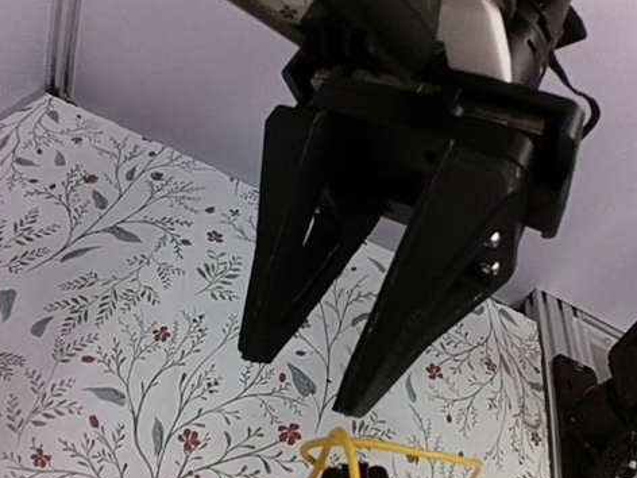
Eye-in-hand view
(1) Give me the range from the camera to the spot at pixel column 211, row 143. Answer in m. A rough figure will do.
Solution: 0.57
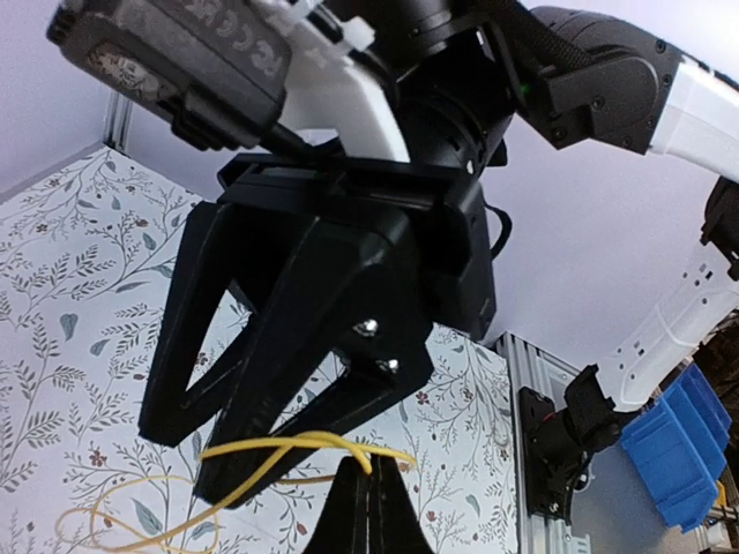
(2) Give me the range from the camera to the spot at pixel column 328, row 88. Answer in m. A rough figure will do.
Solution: 0.09
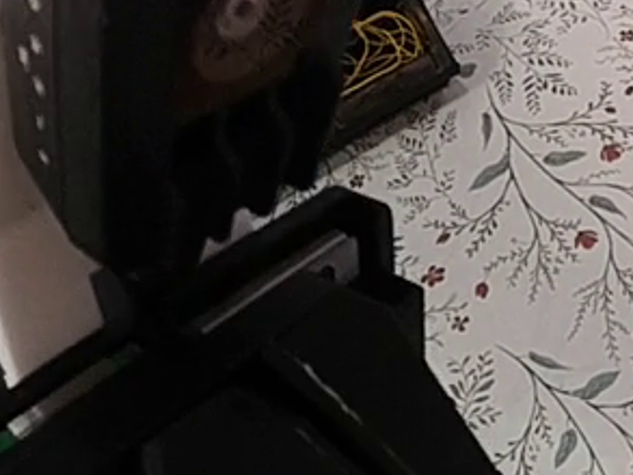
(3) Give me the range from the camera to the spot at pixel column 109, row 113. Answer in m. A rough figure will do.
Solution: 0.07
